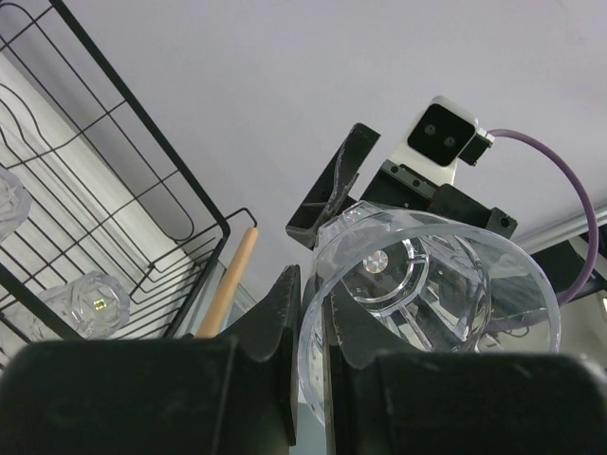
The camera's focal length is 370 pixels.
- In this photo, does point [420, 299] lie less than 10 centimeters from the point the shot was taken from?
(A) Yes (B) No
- (B)
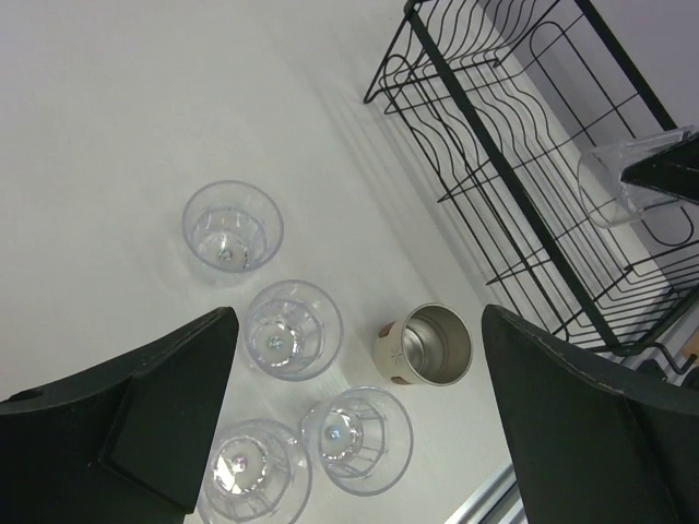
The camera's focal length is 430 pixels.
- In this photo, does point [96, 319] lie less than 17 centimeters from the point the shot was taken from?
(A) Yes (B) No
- (B)
